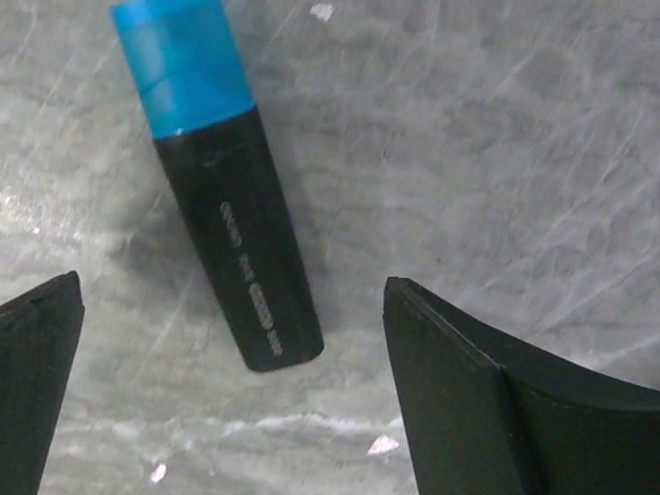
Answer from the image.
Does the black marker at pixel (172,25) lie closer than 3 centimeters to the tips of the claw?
no

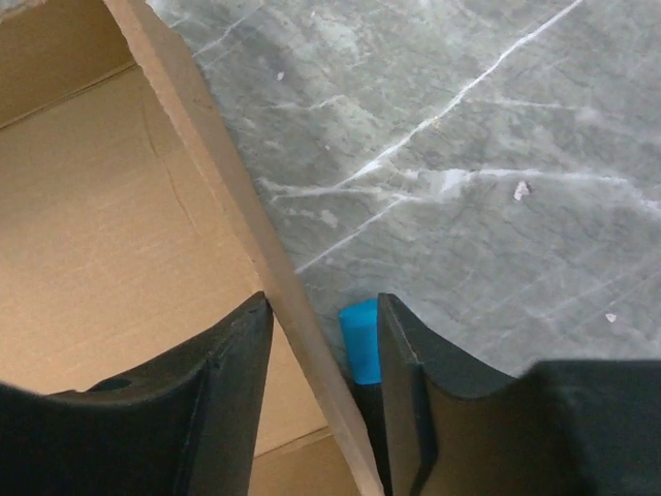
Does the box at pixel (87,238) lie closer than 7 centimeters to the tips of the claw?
no

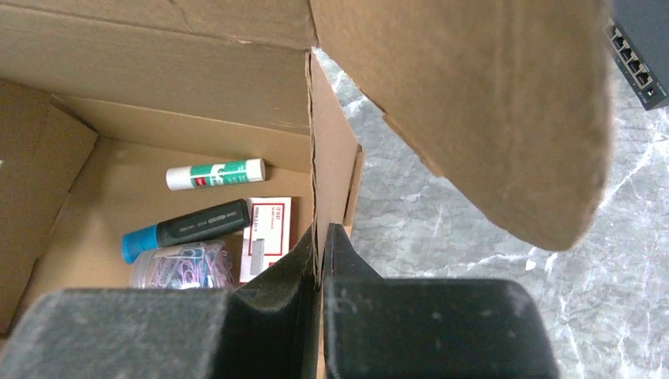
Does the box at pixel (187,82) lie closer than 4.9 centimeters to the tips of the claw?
no

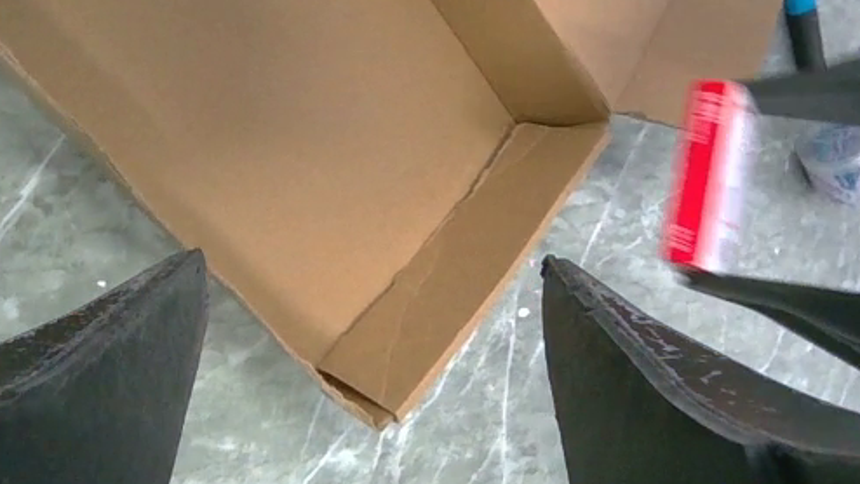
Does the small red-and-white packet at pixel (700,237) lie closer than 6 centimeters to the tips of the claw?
no

